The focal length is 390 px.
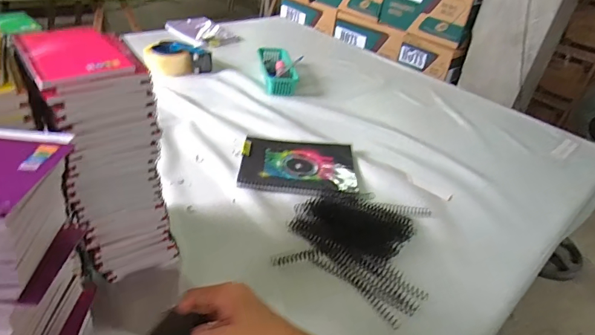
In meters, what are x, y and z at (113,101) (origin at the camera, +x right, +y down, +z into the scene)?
(-0.174, -0.062, 0.372)

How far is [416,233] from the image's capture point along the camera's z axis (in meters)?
0.597

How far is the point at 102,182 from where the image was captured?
0.409 m

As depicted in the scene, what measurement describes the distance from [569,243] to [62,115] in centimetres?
190.8

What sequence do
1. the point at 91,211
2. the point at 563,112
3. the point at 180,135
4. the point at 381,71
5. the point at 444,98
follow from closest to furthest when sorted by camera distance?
the point at 91,211 < the point at 180,135 < the point at 444,98 < the point at 381,71 < the point at 563,112

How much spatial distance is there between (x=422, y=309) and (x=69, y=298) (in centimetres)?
39.7

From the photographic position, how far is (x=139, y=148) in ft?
1.348

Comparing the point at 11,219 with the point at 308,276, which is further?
the point at 308,276

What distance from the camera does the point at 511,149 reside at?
0.879m

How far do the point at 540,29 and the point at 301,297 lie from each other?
4.155 ft

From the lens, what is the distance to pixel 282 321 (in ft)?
1.155

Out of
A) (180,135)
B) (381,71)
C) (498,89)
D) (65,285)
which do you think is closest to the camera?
(65,285)

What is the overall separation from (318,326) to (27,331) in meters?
0.305

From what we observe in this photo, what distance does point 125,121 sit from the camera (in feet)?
1.269

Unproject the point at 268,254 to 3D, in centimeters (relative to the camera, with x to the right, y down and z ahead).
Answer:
(-4.1, 12.2, 55.4)

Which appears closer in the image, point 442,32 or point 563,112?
point 442,32

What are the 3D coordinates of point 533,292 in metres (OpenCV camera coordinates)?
(0.873, 0.462, 1.452)

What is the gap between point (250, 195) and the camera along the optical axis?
2.129ft

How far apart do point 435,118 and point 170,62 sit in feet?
2.250

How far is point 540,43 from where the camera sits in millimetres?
1312

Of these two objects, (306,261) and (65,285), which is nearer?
(65,285)

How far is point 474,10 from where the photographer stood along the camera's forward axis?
1399mm

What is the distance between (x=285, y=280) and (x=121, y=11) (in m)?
2.229
